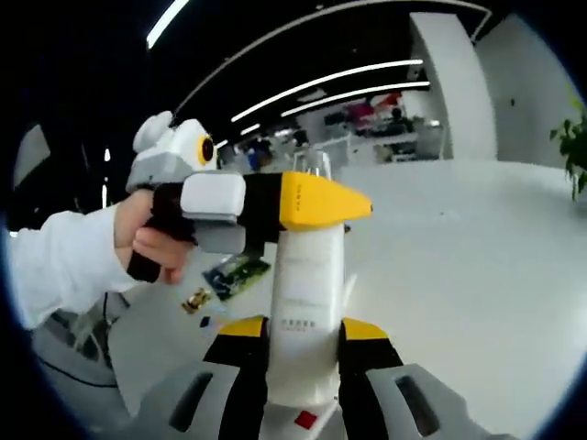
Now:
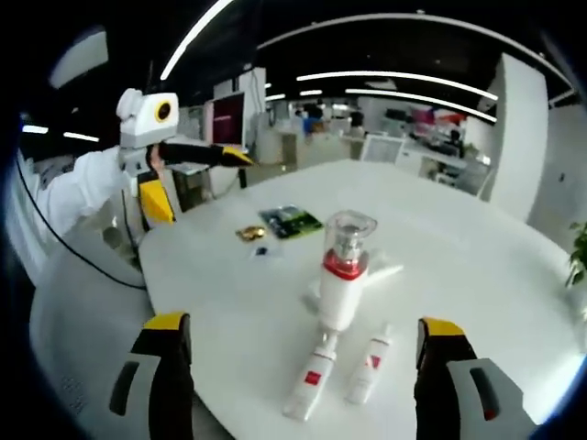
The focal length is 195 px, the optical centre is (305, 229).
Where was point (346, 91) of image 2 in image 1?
[282, 115]
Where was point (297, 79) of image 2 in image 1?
[232, 120]
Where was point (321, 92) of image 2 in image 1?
[259, 125]
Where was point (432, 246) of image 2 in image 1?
[413, 235]
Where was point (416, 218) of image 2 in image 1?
[383, 210]
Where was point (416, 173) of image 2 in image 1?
[372, 164]
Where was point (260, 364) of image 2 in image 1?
out of view
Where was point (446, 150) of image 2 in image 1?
[393, 131]
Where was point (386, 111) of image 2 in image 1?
[325, 119]
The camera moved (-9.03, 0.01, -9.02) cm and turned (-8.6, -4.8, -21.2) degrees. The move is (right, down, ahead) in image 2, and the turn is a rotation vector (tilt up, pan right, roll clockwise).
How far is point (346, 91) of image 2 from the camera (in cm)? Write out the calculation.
In image 1: (282, 115)
Lens distortion: too large to triangulate
Depth: about 368.4 cm
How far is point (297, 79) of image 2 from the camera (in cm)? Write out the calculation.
In image 1: (232, 120)
Lens distortion: too large to triangulate
Depth: about 374.9 cm
